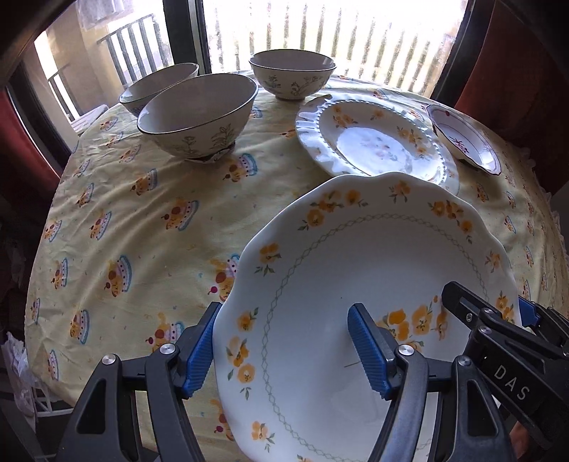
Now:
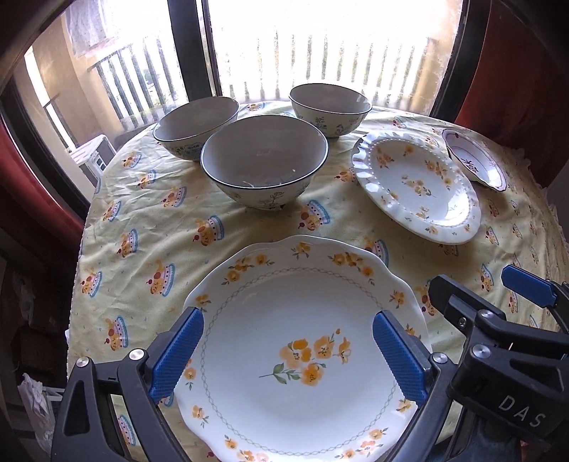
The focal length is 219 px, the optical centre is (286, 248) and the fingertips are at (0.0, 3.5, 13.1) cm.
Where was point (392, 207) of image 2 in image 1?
[328, 159]
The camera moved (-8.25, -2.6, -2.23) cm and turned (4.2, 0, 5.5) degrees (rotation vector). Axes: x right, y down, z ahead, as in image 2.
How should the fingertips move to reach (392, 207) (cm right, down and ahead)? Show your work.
Match in image 1: (328, 159)
Lens distortion: too large to triangulate
Depth by eye ≈ 21.1 cm
Right of the camera ≈ 11.3 cm
Down from the camera ≈ -4.4 cm
From the fingertips = (right, down, depth) - fingertips = (11.3, -4.4, 21.1) - (0.0, 3.5, 13.1) = (11.3, -7.9, 8.0) cm
Would closing now pinch that exact spot? no
